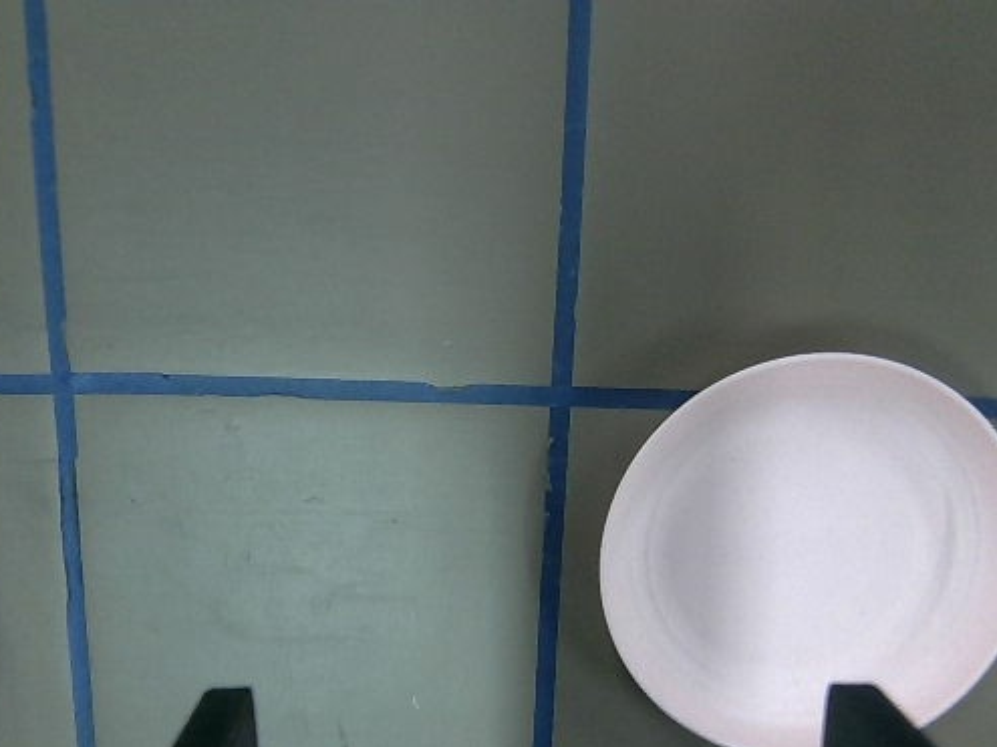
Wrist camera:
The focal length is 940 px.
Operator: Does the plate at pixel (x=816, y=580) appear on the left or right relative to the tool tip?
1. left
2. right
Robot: 2
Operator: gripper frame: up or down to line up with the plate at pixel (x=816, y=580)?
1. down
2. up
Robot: 1
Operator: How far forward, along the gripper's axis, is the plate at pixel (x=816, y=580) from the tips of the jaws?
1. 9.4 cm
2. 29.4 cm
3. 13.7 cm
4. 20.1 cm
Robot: 2
